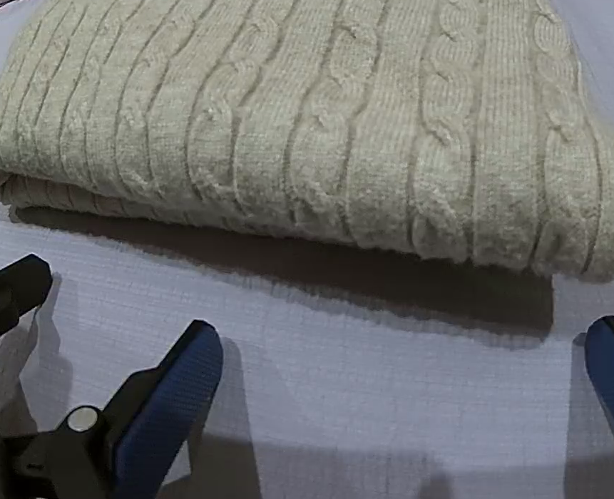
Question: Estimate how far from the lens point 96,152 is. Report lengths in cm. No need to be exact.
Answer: 13 cm.

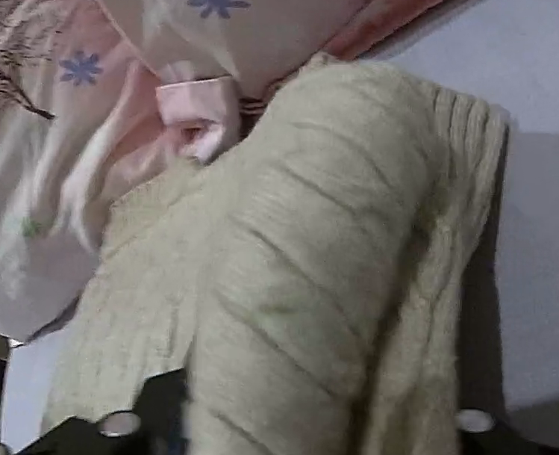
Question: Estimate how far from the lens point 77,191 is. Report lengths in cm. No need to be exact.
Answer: 28 cm.

